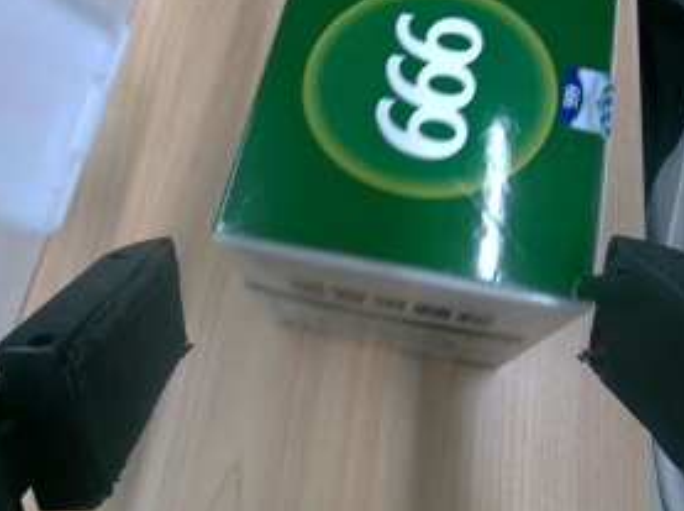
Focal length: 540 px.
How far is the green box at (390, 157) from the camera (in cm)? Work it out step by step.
True span ≈ 7.4 cm
Edge pixels: (242, 141), (601, 181)
Span in the image = √((601 - 242)² + (181 - 141)²) = 361 px
Distance = focal length × true span / span in the image = 540 × 7.4 / 361 = 11.1 cm
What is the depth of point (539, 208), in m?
0.107
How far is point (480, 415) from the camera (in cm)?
16.7
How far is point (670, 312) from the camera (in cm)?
8.1
